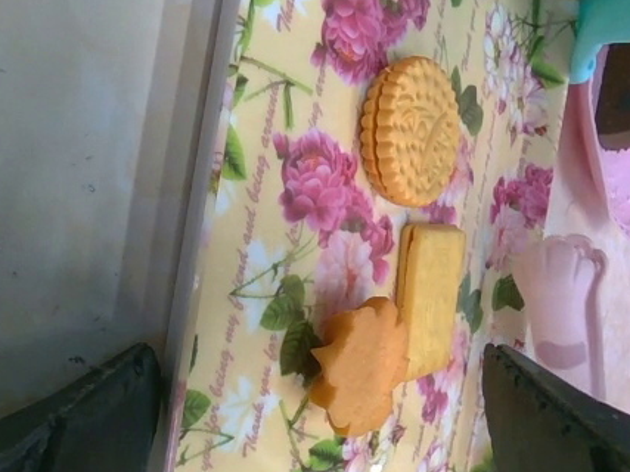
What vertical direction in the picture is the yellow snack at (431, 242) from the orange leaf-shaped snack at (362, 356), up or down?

up

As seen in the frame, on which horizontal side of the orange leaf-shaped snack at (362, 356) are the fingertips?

left

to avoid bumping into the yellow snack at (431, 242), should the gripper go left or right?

left

